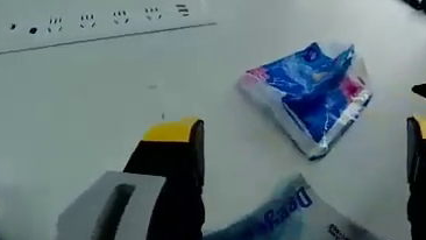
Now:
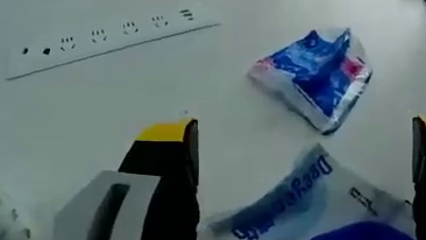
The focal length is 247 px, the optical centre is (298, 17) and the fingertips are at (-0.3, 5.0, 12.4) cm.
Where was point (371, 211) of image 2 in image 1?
out of view
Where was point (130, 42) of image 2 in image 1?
[120, 32]
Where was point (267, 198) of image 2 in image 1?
[236, 227]
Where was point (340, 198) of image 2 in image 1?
[316, 234]
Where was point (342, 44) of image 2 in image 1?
[344, 62]
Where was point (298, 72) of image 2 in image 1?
[290, 90]
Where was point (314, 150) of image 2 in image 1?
[295, 182]
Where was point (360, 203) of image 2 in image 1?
out of view
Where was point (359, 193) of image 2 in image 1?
[337, 231]
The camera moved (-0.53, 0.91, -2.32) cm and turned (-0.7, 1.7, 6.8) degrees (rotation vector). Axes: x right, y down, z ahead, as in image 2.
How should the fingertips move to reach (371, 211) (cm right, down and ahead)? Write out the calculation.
Same point in image 1: out of view, so can't triangulate
Estimated depth ≈ 13.7 cm
Right of the camera ≈ 5.5 cm
Down from the camera ≈ 14.5 cm
From the fingertips = (right, down, depth) − fingertips = (5.5, 14.5, 13.7) − (-0.3, 5.0, 12.4) = (5.8, 9.5, 1.3) cm
Is that point where the fingertips would close? no
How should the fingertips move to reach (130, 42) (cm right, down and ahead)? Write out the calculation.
Same point in image 1: (120, 32)
Lens distortion: too large to triangulate
Estimated depth ≈ 22.6 cm
Right of the camera ≈ -18.6 cm
Down from the camera ≈ 2.7 cm
From the fingertips = (right, down, depth) − fingertips = (-18.6, 2.7, 22.6) − (-0.3, 5.0, 12.4) = (-18.3, -2.3, 10.2) cm
Is that point where the fingertips would close? no
